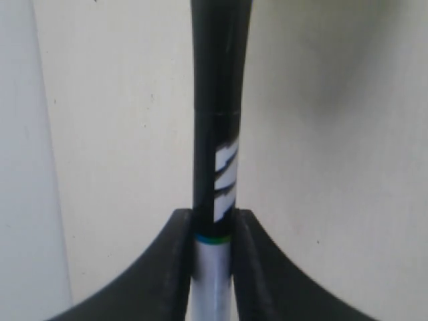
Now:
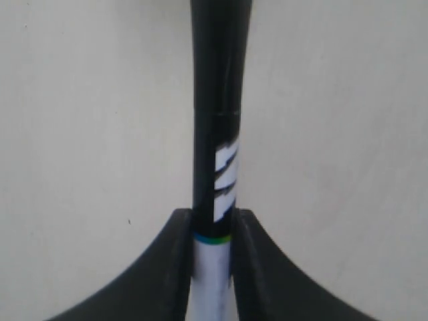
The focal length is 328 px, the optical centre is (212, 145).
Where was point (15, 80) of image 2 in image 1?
[133, 168]
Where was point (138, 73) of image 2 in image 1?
[242, 168]
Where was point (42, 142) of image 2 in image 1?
[152, 222]
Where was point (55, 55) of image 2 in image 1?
[169, 149]
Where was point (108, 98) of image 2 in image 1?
hidden
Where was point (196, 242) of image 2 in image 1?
moved
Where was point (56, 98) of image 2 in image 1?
[167, 185]
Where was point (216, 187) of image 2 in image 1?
moved
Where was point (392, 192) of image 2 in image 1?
out of view
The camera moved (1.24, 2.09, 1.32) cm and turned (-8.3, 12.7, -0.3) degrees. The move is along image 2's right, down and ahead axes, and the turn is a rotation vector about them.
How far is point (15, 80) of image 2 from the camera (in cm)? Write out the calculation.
Same point in image 1: (133, 168)
Lens distortion: small
Without the rotation = (133, 168) rotated by (8.3, -12.7, 0.3) degrees = (50, 119)
Shift in y = 119 - 80 = 39 px
Pixels from centre = 119 - 145 = -26 px
Depth = (focal length * move down - pixels from centre * move ahead) / shift = (328 * 2.09 - (-26) * 1.32) / 39 = (685.52 - (-34.32)) / 39 = 719.84 / 39 = 18.5 cm
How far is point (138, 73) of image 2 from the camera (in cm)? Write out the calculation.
Same point in image 1: (242, 168)
Lens distortion: small
Without the rotation = (242, 168) rotated by (8.3, -12.7, 0.3) degrees = (169, 120)
Shift in y = 120 - 73 = 47 px
Pixels from centre = 120 - 145 = -25 px
Depth = (focal length * move down - pixels from centre * move ahead) / shift = (328 * 2.09 - (-25) * 1.32) / 47 = (685.52 - (-33)) / 47 = 718.52 / 47 = 15.3 cm
